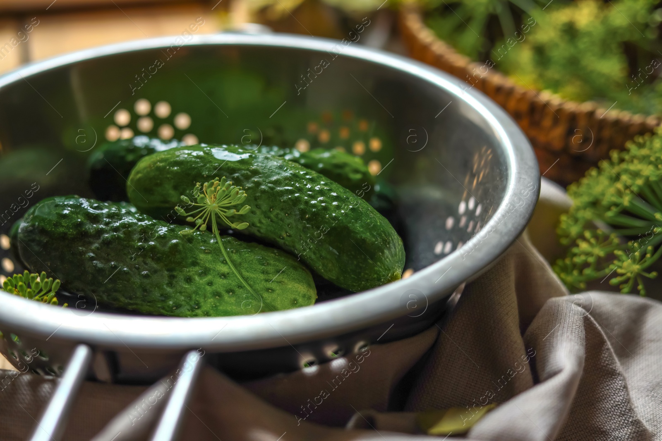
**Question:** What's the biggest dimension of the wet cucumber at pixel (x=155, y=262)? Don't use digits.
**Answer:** four inches

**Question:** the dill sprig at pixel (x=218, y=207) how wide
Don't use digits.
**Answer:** one inch

